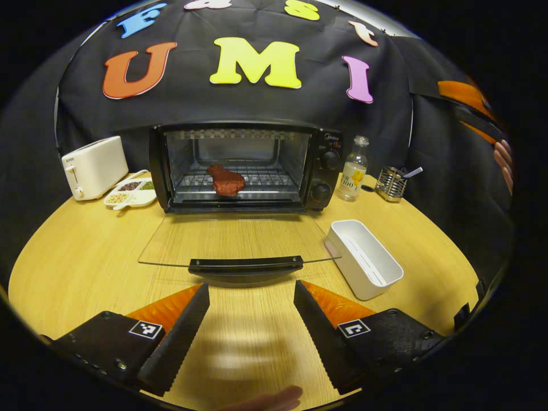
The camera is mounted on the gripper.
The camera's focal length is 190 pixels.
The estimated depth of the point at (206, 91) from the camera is 18 in.
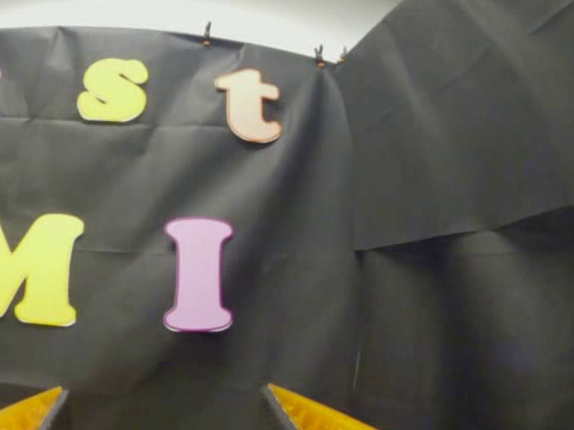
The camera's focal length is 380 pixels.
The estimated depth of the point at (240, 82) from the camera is 42 in.
